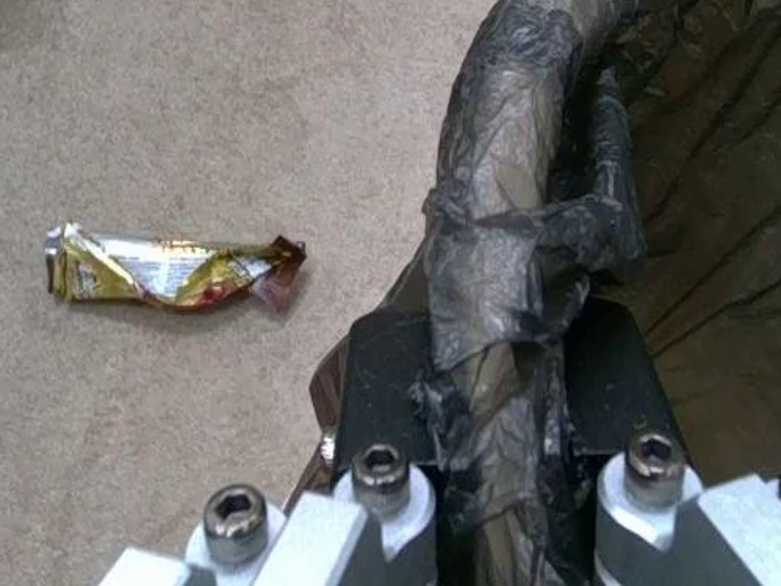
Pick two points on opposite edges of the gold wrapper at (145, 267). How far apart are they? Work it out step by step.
Physical span ~ 17.7 cm
Edges: (47, 261), (294, 277)
Span in pixels = sqrt((294 - 47)**2 + (277 - 261)**2) = 248 px
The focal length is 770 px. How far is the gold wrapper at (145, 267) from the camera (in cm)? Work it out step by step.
Distance = focal length * physical span / span in pixels = 770 * 17.7 / 248 = 55.0 cm
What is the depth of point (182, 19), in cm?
74.1
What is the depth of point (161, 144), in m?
0.654
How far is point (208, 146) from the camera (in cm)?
66.1
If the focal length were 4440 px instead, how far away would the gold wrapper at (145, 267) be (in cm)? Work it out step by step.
Distance = focal length * physical span / span in pixels = 4440 * 17.7 / 248 = 316.9 cm
